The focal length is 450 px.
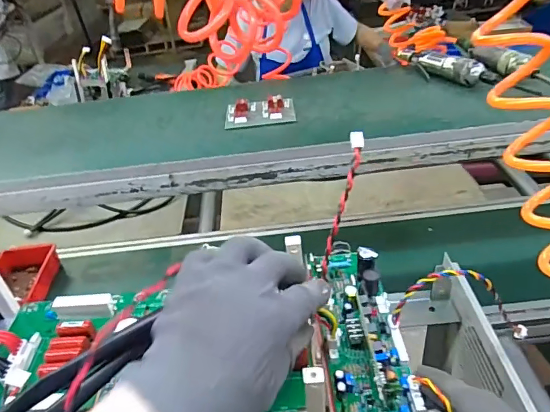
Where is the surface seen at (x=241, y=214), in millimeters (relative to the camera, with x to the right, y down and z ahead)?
(-88, 22, 1180)

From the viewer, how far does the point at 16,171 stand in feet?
2.30

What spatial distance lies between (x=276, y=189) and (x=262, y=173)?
52.7 cm

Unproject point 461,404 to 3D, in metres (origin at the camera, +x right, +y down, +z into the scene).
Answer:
(0.118, 0.126, 0.285)

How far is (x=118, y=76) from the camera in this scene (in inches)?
68.64

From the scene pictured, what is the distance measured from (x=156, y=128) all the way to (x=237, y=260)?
51.1cm

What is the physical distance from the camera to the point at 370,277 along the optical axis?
0.39 meters

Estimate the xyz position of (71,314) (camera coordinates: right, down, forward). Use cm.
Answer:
(-18.0, 9.6, 39.6)

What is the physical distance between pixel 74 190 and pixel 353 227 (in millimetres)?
678

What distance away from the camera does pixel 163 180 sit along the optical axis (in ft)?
2.22

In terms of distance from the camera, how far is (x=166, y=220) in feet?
3.91

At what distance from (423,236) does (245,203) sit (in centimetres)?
46.1

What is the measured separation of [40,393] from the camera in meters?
0.29

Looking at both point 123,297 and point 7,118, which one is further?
point 7,118

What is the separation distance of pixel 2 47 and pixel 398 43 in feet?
6.64

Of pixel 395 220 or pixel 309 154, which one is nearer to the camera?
pixel 309 154

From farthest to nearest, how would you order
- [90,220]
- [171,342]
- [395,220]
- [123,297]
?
[90,220] → [395,220] → [123,297] → [171,342]

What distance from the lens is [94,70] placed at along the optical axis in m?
1.67

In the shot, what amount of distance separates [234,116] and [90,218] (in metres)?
0.67

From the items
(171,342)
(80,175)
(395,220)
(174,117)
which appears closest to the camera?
(171,342)

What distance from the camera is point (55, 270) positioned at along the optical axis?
1.05m

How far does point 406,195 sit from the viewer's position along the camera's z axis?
1.18 meters

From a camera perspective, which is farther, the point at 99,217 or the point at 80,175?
the point at 99,217
